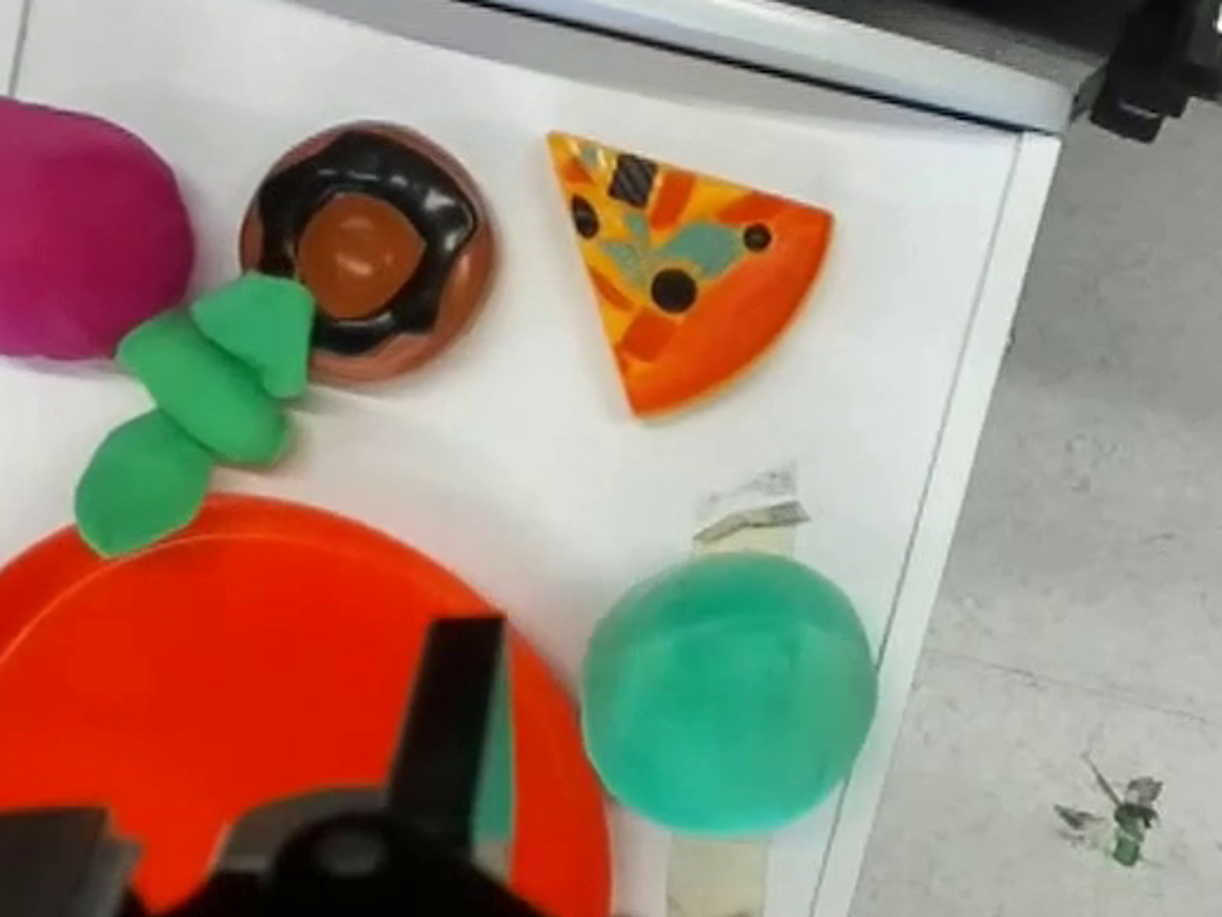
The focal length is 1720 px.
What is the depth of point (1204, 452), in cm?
122.6
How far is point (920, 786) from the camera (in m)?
1.29
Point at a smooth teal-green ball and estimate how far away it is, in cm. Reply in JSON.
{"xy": [729, 690], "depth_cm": 36.9}
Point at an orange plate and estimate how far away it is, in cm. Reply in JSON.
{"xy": [245, 650], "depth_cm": 43.4}
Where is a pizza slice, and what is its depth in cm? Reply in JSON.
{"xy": [696, 266], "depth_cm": 39.7}
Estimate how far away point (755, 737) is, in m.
0.37
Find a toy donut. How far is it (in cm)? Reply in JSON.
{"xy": [367, 250], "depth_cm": 39.4}
